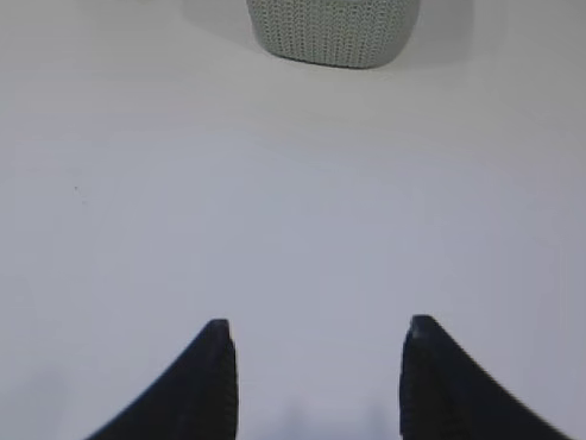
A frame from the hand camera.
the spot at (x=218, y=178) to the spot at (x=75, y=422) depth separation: 107 mm
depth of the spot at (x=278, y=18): 482 mm
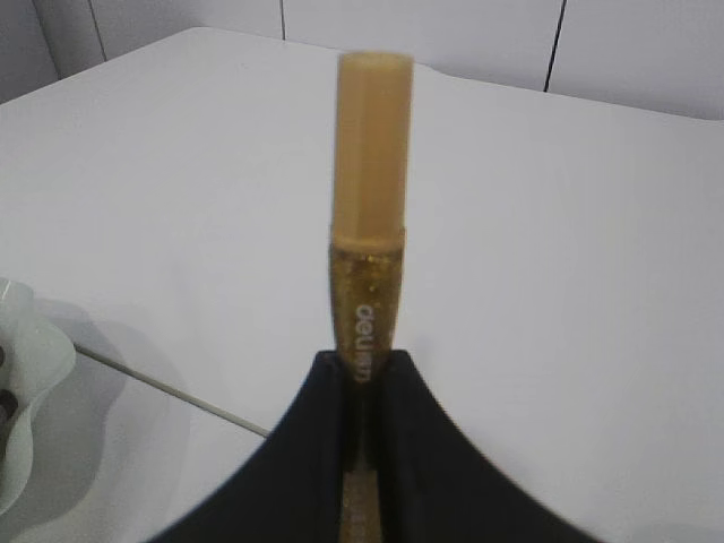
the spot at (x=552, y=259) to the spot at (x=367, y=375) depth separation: 322 mm
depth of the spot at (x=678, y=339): 366 mm
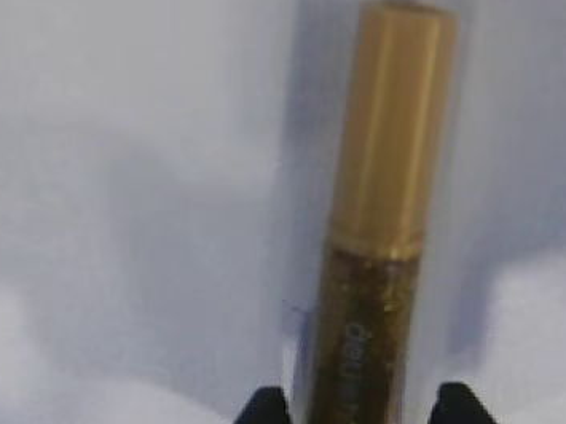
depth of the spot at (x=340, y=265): 112 mm
